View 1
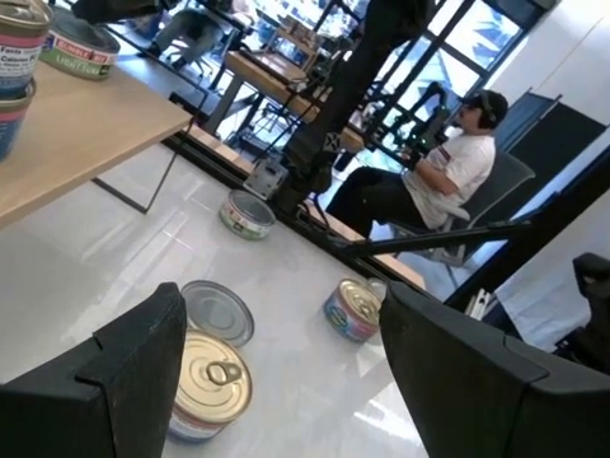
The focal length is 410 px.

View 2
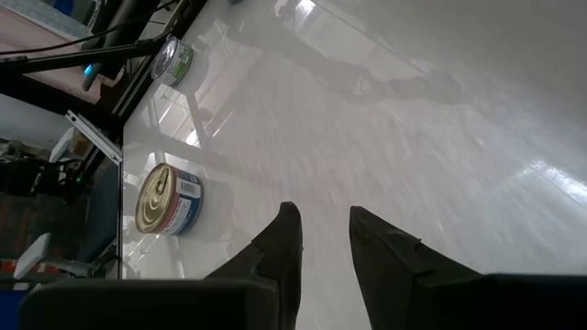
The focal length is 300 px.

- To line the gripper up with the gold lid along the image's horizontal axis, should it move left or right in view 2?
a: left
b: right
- a
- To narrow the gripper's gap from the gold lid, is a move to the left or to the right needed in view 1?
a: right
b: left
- b
